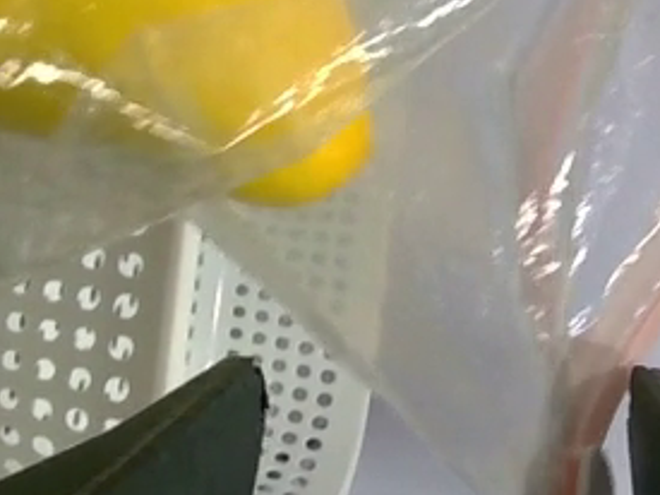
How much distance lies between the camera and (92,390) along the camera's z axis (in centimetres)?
26.9

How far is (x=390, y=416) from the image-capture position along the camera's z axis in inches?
31.24

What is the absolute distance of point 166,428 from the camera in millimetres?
114

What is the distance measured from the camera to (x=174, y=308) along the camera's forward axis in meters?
0.257

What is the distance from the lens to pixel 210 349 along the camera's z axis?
482 mm

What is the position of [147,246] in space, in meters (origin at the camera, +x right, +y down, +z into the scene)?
(-0.047, 0.000, 0.257)

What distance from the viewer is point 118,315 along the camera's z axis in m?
0.262

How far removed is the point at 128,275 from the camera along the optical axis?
26.0 cm

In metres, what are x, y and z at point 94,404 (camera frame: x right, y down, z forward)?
(-0.063, 0.043, 0.269)

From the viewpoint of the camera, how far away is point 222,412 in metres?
0.126

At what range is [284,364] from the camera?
19.16 inches

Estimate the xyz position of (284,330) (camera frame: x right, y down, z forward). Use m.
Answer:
(-0.022, 0.042, 0.488)
